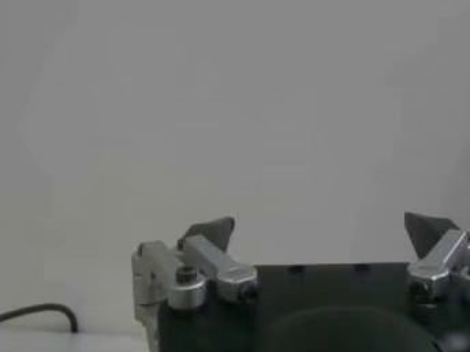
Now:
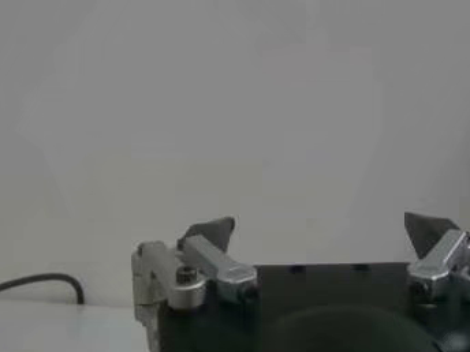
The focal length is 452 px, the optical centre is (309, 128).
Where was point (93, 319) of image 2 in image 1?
[88, 347]
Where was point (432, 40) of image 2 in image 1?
[426, 60]
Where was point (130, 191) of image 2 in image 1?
[124, 218]
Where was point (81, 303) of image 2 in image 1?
[75, 332]
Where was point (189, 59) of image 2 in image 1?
[182, 84]
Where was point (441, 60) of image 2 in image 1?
[437, 81]
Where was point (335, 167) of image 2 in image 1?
[330, 190]
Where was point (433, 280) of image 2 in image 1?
on the gripper
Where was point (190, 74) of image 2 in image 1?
[183, 99]
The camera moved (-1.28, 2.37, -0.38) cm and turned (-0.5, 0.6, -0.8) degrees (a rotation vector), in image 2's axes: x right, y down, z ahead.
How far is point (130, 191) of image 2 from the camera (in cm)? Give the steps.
Match in image 1: (124, 218)
Lens distortion: small
Without the rotation = (124, 218) rotated by (0.5, -0.6, 0.8) degrees = (118, 212)
Disparity in y = 212 - 191 = 21 px
Pixels from centre = 212 - 128 = 84 px
Depth = (focal length * move down - pixels from centre * move ahead) / disparity = (452 * 2.37 - 84 * (-0.38)) / 21 = (1071.24 - (-31.92)) / 21 = 1103.16 / 21 = 52.5 cm
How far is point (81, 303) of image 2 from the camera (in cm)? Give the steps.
Match in image 1: (75, 332)
Lens distortion: small
Without the rotation = (75, 332) rotated by (0.5, -0.6, 0.8) degrees = (67, 325)
Disparity in y = 325 - 303 = 22 px
Pixels from centre = 325 - 128 = 197 px
Depth = (focal length * move down - pixels from centre * move ahead) / disparity = (452 * 2.37 - 197 * (-0.38)) / 22 = (1071.24 - (-74.86)) / 22 = 1146.1 / 22 = 52.1 cm
